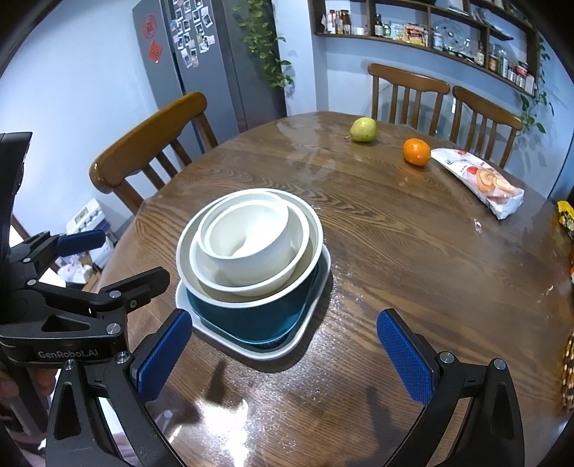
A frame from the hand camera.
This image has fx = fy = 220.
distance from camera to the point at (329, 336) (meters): 0.20
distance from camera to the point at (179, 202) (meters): 0.37
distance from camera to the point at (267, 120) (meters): 1.27
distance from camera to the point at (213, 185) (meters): 0.38
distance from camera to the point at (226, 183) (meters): 0.38
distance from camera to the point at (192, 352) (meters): 0.20
